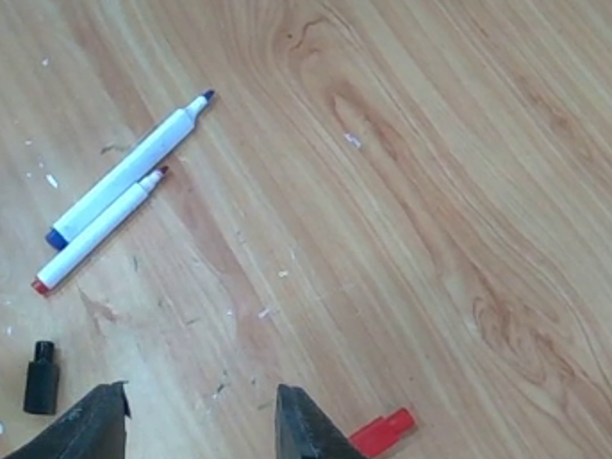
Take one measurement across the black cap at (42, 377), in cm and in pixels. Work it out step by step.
Physical size ≈ 3.4 cm
Edges: (38, 415), (47, 342)
Size in pixels = √((47 − 38)² + (415 − 342)²) = 74 px
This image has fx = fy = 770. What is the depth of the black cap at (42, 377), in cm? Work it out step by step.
Depth = focal length × physical size / size in pixels = 770 × 3.4 / 74 = 35.4 cm
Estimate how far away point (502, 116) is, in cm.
37.2
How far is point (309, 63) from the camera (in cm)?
39.2
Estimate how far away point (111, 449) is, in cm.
13.0
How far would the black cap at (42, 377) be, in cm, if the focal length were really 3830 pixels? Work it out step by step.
Depth = focal length × physical size / size in pixels = 3830 × 3.4 / 74 = 176.0 cm
